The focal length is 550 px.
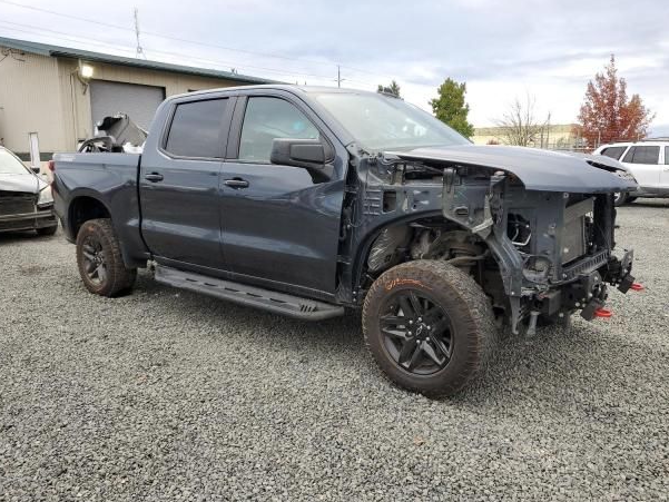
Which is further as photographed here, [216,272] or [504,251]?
[216,272]

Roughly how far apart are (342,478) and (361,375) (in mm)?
1088

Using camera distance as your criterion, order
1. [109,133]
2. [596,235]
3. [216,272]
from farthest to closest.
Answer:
[109,133], [216,272], [596,235]

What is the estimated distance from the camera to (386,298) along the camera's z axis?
3259 millimetres

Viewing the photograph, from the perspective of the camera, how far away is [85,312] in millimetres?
4971

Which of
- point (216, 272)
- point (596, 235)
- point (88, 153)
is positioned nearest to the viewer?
point (596, 235)

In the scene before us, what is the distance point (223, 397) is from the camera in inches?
129

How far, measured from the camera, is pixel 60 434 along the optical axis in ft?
9.44

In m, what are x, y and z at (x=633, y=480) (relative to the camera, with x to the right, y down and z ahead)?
(1.33, 1.02, 2.44)

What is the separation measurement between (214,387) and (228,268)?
3.62 feet

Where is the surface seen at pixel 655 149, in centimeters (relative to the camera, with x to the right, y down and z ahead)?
(786, -249, 1336)

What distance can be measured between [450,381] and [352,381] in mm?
684

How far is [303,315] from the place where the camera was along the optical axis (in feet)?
12.0

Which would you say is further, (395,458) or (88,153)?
(88,153)

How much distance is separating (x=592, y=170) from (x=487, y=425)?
151cm

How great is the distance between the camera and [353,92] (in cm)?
422

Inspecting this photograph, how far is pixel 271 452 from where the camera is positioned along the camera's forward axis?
270cm

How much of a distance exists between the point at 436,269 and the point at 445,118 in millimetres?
27276

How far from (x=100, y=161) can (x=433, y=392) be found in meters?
3.67

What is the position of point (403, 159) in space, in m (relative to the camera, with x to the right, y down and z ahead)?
(0.41, -0.54, 3.25)

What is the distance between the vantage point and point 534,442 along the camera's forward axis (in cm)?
277

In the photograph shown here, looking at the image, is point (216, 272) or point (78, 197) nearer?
point (216, 272)

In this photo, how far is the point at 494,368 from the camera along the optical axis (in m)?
3.65
